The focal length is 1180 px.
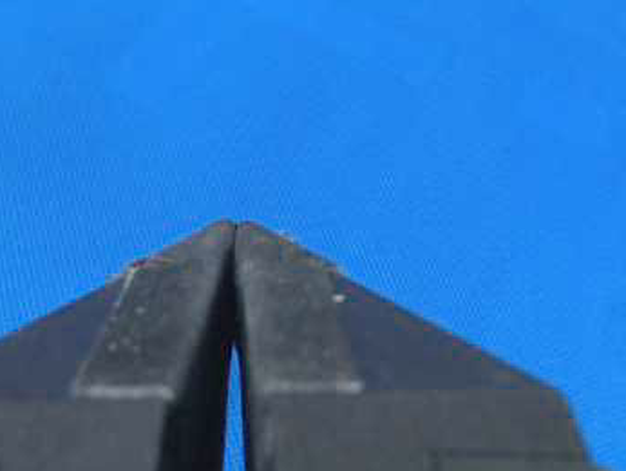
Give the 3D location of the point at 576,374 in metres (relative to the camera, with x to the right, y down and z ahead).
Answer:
(0.062, 0.033, 0.282)

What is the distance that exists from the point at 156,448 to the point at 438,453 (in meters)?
0.022

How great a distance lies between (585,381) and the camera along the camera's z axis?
282mm

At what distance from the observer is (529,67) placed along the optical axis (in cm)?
34.4

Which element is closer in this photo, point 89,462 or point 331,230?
point 89,462

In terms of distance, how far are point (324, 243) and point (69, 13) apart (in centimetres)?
9.5

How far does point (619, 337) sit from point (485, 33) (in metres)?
0.105

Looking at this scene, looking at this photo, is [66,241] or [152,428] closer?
[152,428]

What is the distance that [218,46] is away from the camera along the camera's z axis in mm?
318

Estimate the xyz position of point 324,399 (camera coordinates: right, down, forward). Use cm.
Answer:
(0.1, 1.3, 9.6)

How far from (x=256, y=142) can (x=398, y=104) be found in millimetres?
45

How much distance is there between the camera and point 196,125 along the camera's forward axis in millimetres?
299

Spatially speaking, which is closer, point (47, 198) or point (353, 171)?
point (47, 198)

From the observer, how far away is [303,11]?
0.335 meters

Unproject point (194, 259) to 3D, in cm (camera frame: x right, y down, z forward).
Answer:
(-1.4, 0.3, 13.5)

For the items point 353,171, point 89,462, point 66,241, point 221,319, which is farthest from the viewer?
point 353,171

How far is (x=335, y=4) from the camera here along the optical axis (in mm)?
340

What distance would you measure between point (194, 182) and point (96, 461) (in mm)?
206

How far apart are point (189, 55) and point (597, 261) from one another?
12.0 cm

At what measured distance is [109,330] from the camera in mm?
111

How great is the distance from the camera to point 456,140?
320 millimetres

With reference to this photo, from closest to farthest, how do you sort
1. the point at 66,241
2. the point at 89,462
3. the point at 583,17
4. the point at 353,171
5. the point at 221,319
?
the point at 89,462
the point at 221,319
the point at 66,241
the point at 353,171
the point at 583,17

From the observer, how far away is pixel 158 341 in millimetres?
109
